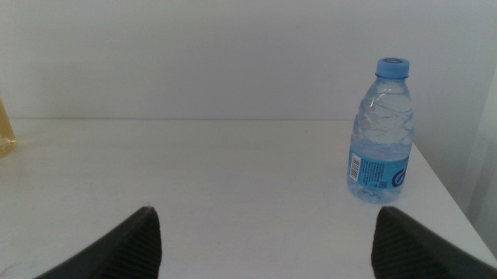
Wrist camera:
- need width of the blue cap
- About 0.030 m.
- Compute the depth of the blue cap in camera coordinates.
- About 0.352 m.
